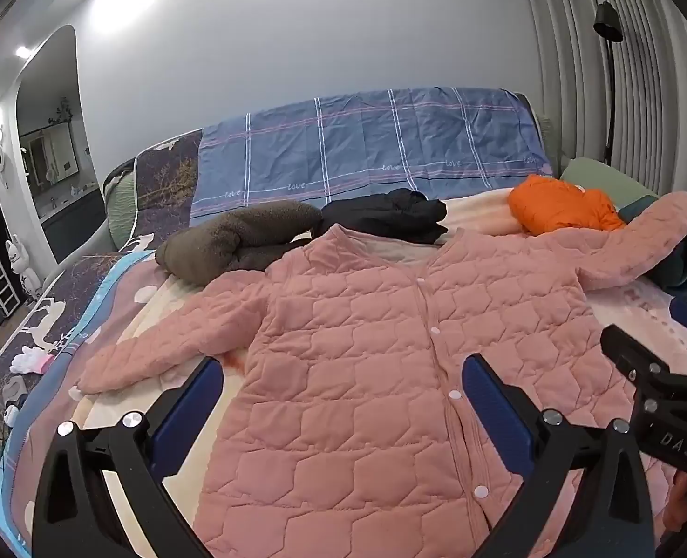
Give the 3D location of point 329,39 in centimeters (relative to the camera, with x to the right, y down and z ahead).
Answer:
(-6.2, -108.1, 96.4)

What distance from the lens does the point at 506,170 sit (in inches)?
37.57

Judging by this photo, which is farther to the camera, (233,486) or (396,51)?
(396,51)

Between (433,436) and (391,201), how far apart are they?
1.550ft

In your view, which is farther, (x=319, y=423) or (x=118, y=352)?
(x=118, y=352)

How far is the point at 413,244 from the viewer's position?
473 mm

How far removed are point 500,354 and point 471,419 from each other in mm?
86

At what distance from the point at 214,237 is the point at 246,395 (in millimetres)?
274

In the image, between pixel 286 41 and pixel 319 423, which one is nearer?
pixel 319 423

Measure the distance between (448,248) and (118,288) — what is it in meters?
0.78

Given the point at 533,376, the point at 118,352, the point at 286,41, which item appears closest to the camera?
the point at 533,376

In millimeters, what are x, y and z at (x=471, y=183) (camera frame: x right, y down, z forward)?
(481, -358, 960)

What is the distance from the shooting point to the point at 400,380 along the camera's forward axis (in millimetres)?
269

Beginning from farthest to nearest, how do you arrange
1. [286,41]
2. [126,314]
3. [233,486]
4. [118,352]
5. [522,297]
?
[286,41]
[126,314]
[118,352]
[522,297]
[233,486]

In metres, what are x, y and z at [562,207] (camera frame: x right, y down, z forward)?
(0.430, -0.139, 0.428)

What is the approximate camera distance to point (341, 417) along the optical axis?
242 mm

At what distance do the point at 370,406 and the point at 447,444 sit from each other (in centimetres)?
8.1

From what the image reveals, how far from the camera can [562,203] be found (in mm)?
441

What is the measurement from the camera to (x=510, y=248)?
0.42 meters

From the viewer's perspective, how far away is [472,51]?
96.8 cm

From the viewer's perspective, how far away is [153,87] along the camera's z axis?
0.98 m

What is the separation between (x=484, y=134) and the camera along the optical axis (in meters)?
0.98
